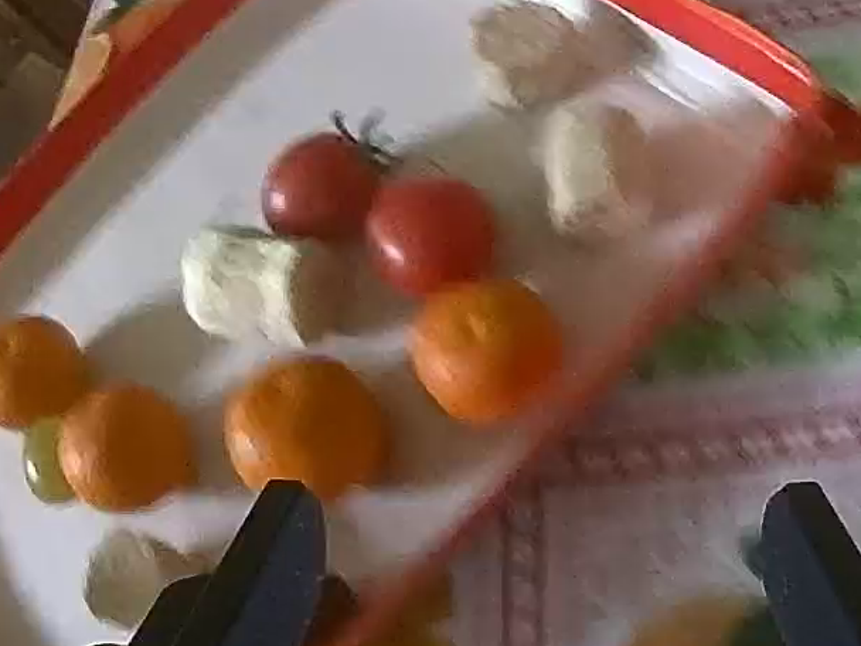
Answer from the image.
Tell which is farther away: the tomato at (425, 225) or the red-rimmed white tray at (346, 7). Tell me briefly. That would be the red-rimmed white tray.
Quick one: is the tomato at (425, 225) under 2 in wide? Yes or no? yes
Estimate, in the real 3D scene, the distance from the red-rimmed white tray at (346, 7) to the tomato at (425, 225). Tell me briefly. Approximately 4.9 in.
